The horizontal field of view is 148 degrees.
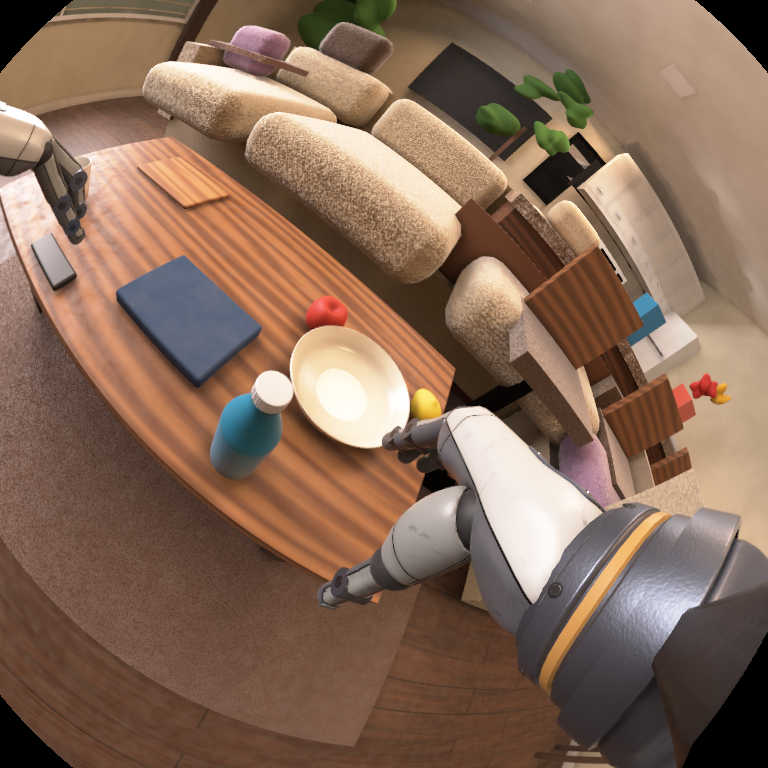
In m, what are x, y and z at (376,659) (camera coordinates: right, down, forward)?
(-0.024, 0.874, 0.659)

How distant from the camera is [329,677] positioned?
1.821 feet

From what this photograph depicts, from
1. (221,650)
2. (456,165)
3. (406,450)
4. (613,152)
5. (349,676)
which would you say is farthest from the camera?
(613,152)

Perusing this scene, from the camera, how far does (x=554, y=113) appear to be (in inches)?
84.80

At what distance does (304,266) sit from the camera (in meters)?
0.67

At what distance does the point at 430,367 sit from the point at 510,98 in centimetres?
395.9

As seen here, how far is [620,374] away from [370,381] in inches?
52.35

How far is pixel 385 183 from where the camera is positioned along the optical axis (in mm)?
739

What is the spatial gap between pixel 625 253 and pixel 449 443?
4299 mm

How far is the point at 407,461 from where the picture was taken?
0.22m

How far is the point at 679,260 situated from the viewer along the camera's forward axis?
2.16m

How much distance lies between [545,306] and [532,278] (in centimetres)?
23.4

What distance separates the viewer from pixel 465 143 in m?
1.20

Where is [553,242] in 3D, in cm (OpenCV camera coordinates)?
(66.0, -55.1, 93.9)

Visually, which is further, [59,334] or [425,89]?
[425,89]

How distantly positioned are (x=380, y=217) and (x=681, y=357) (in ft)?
12.50

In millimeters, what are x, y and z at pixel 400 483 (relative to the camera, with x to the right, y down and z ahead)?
(31, 184, 531)

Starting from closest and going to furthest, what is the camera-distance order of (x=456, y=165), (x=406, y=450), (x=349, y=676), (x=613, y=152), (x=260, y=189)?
(x=406, y=450) < (x=349, y=676) < (x=260, y=189) < (x=456, y=165) < (x=613, y=152)

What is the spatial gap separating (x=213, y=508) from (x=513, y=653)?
1576 mm

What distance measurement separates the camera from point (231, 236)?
0.57 metres

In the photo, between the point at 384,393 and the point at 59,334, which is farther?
the point at 384,393

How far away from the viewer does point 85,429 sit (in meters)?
0.51

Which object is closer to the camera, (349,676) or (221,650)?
(221,650)
